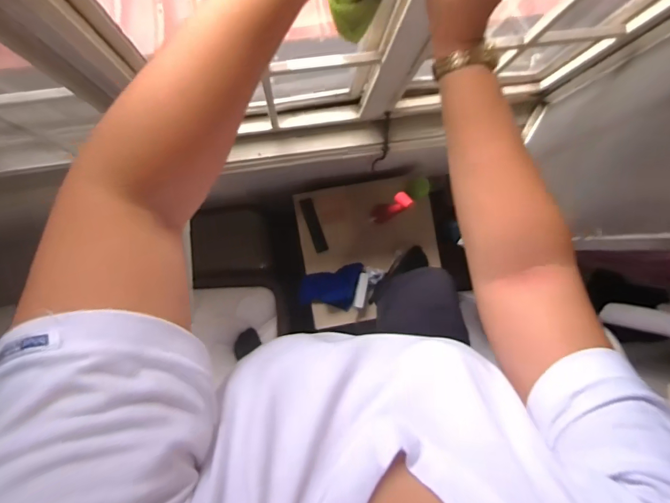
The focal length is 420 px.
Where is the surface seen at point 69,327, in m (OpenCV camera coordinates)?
(-0.127, 0.036, 0.202)

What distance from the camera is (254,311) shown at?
1389 millimetres

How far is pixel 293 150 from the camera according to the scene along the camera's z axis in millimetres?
902

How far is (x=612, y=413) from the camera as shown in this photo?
254mm

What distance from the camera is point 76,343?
0.200m

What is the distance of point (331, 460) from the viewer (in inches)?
9.31

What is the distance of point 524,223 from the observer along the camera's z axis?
0.353m

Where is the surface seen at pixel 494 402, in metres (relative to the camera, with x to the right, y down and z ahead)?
(0.108, 0.102, 0.285)

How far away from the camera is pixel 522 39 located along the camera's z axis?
0.635 metres

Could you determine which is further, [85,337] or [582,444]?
[582,444]

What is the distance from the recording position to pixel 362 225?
125.2cm

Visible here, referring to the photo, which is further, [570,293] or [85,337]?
[570,293]

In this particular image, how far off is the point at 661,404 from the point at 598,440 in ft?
0.196

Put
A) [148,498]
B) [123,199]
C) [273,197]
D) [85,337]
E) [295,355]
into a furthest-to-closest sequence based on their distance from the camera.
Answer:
1. [273,197]
2. [295,355]
3. [123,199]
4. [85,337]
5. [148,498]

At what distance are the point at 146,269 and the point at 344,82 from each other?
2.484 feet

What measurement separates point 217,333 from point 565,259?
1.149 meters

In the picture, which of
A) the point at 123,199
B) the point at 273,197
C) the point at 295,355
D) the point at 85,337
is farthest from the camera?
the point at 273,197

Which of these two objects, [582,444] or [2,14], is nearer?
[582,444]

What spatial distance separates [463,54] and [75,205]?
31.9 centimetres

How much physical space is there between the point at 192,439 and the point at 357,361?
14.0 cm

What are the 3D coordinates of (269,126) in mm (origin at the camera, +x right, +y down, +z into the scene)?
(-132, -251, 844)

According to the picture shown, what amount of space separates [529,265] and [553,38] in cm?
57.8

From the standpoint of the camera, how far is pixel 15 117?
2.122 feet
